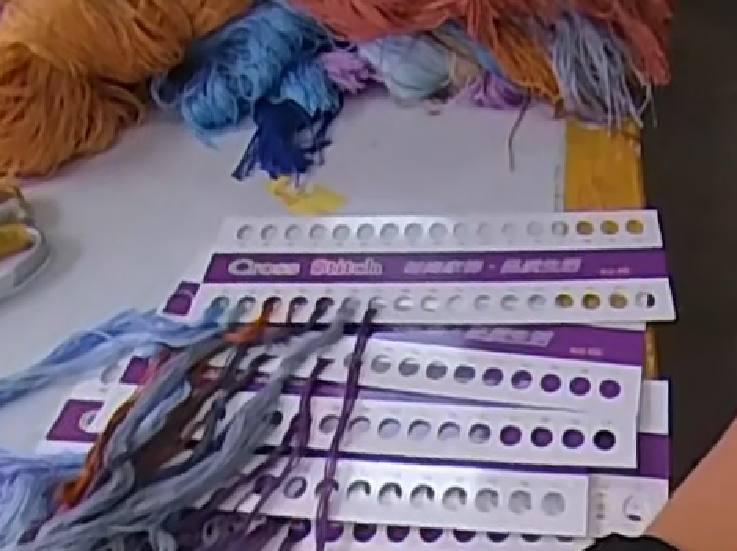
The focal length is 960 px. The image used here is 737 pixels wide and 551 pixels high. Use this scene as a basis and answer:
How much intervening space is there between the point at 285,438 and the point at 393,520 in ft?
0.217

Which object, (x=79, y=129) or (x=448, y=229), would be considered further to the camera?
(x=79, y=129)

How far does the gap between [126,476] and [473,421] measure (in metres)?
0.146

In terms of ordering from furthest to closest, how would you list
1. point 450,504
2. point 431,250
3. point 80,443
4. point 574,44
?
point 574,44 → point 431,250 → point 80,443 → point 450,504

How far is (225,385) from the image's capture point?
46.8cm

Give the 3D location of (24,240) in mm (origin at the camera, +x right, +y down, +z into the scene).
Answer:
(-190, -20, 560)

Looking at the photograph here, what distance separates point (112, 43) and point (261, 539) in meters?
0.339

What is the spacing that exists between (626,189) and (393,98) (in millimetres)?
177

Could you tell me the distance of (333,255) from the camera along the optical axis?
529mm

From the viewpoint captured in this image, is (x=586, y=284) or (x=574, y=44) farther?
(x=574, y=44)

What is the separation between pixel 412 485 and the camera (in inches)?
16.15

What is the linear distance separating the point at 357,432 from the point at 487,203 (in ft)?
0.573

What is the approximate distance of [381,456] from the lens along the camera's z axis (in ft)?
1.381

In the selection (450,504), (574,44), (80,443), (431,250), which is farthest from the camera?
(574,44)

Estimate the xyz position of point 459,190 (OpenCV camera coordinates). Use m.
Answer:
(0.053, -0.050, 0.560)

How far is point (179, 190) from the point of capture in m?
0.599

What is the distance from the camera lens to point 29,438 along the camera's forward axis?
46.3cm

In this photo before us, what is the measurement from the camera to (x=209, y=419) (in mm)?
450

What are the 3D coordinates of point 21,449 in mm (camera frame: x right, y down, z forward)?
(-153, 76, 456)

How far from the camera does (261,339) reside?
0.488m

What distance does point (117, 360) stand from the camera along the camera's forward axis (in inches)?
19.18

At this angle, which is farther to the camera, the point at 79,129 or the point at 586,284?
the point at 79,129

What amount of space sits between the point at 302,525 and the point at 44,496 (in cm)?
10.3
